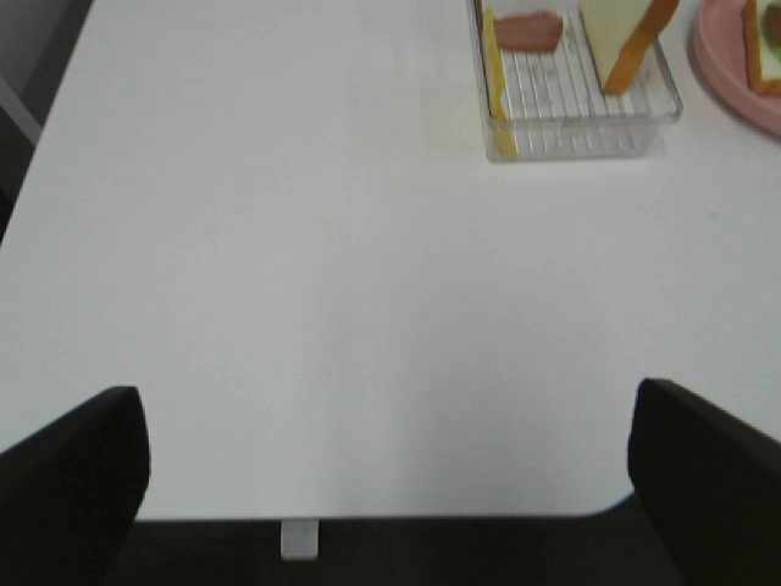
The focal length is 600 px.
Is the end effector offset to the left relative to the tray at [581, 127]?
Yes.
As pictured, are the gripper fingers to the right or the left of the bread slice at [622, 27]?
Left.
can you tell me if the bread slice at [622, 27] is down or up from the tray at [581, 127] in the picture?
Up.
